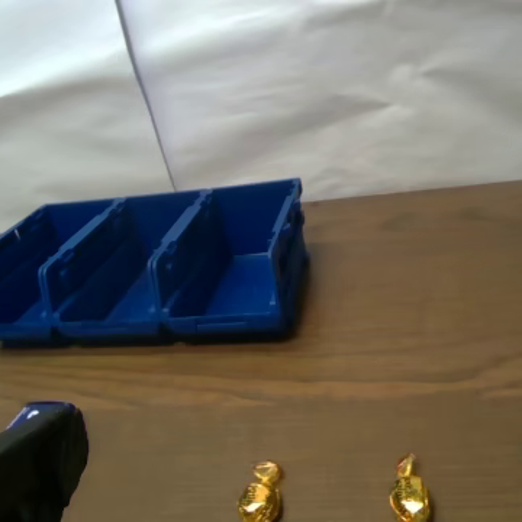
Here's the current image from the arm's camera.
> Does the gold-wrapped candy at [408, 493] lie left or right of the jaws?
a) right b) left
a)
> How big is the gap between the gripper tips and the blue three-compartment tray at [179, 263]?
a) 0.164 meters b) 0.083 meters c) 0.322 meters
c)
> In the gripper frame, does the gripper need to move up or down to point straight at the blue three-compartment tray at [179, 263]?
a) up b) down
b)
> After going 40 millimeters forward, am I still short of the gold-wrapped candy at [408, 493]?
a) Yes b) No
a)
